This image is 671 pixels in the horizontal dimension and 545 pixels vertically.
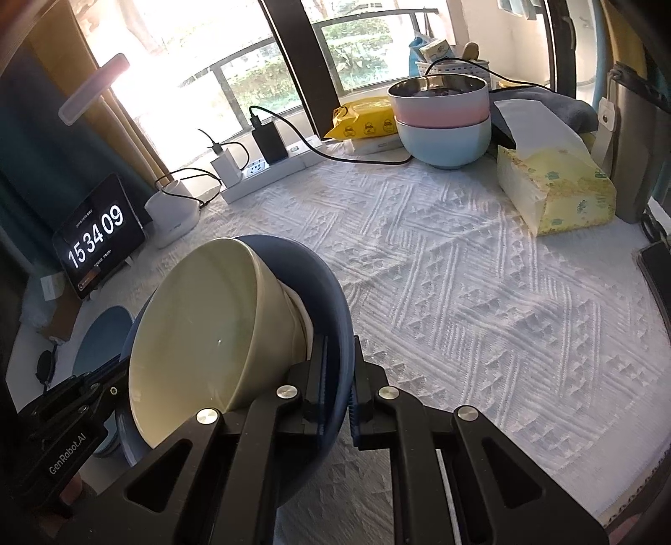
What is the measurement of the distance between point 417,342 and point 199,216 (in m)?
0.42

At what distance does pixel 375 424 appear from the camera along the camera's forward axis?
0.222 ft

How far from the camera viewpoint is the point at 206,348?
0.444 ft

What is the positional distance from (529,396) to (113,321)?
41.5 cm

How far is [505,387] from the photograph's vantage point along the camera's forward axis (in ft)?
0.42

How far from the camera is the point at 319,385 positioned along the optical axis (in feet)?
0.27

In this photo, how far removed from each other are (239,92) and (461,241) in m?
1.94

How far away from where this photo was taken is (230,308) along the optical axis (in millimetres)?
138

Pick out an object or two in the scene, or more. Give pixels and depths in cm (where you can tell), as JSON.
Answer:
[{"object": "yellow packet", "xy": [365, 118], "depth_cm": 32.4}, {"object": "tissue box", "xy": [558, 189]}, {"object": "cream bowl", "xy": [210, 327], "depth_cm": 13.9}]

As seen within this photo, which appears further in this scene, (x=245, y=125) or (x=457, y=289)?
(x=245, y=125)

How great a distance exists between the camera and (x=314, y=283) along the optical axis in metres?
0.13

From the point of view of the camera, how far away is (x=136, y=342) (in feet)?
0.43

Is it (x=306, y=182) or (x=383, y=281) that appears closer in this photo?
(x=383, y=281)

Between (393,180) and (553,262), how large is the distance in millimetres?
208

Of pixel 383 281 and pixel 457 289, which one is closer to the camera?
pixel 457 289

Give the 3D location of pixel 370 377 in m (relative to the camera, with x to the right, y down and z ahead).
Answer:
(0.014, 0.037, 0.087)

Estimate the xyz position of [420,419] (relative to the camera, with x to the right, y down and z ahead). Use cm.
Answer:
(2.5, 4.2, 6.3)

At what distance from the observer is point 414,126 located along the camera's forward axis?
236mm
